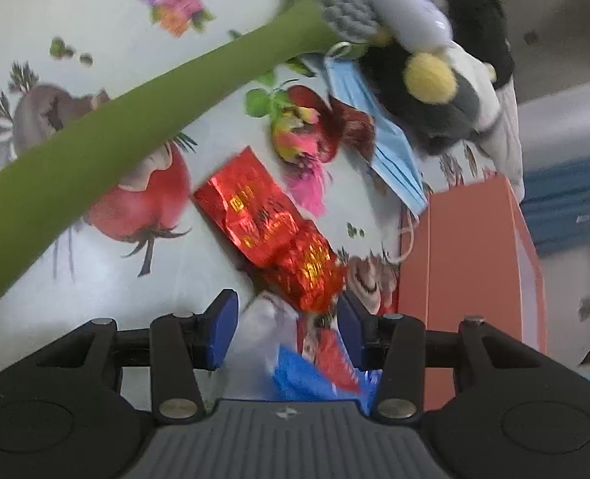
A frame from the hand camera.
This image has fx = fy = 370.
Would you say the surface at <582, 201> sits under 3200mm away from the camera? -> Yes.
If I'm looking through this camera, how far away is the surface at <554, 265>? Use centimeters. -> 211.4cm.
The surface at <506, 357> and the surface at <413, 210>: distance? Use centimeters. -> 27.4cm.
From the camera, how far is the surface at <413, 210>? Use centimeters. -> 34.0cm.
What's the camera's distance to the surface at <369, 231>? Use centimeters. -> 33.2cm.
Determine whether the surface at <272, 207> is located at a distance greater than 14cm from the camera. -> Yes.
